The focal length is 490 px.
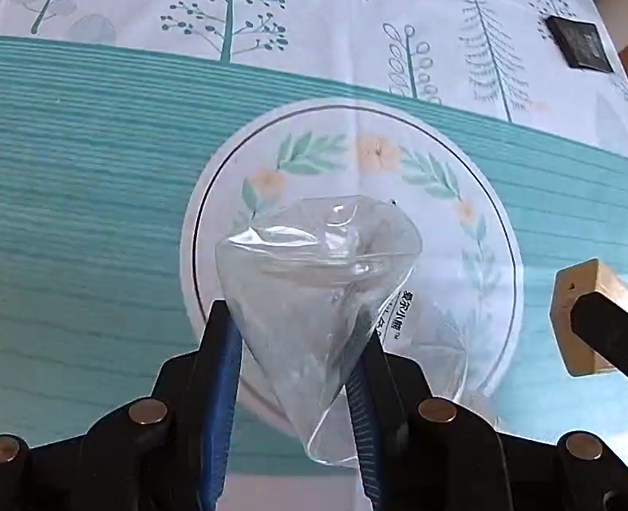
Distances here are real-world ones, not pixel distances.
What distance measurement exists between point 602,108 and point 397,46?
213mm

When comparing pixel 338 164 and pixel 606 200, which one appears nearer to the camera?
pixel 338 164

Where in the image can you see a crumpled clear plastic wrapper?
(319, 275)

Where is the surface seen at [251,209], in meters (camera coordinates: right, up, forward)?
(-0.032, 0.024, 0.253)

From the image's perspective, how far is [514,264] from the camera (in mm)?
291

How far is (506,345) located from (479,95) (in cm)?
17.9

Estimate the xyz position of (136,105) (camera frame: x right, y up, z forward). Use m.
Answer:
(-0.100, 0.083, 0.252)

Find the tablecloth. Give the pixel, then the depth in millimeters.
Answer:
(12,195), 217 millimeters

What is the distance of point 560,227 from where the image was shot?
1.030ft

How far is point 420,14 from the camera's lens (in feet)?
1.122

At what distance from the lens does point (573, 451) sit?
6.8 cm

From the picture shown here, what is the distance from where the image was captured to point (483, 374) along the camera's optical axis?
10.33 inches

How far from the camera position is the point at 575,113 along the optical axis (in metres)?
0.361

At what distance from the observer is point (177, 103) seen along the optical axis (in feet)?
0.854

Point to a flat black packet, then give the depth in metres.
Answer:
(578,43), 0.389 metres

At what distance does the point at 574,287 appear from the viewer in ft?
0.596

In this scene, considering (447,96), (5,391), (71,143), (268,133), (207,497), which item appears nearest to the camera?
(207,497)

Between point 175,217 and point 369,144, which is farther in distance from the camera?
point 369,144

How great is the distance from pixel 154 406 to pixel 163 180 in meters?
0.185

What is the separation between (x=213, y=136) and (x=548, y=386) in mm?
251
